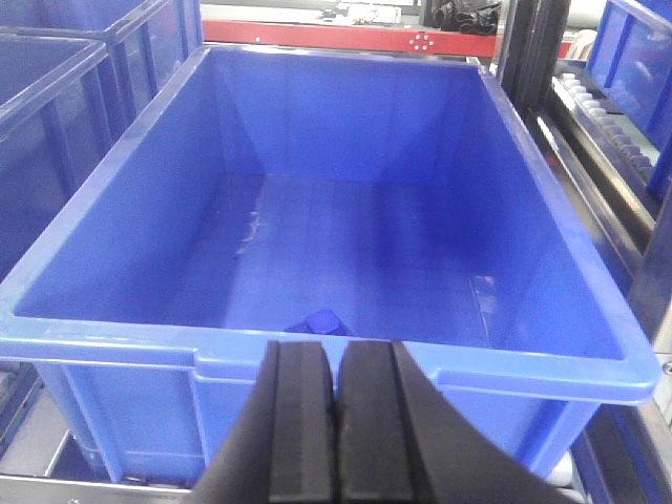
Tell me the distance from the viewpoint to point 618,379. A rough figure will do.
Answer:
Around 26 cm.
Tell me the distance from the viewpoint to point 419,407. A rough figure will do.
Answer:
Around 8 cm.
Tell me the distance from the viewpoint to point 82,139. A rough figure will do.
Answer:
Around 59 cm.
Tell me the distance from the viewpoint to point 538,189. A rough figure will do.
Answer:
Around 41 cm.
Tell me the distance from the viewpoint to point 214,267. A rough figure will do.
Answer:
Around 56 cm.
Tell me the distance from the viewpoint to point 206,347. A rough figure will do.
Answer:
Around 26 cm.
What distance is point 106,93 from the camera at? A rough figure will do.
Answer:
The depth is 64 cm.
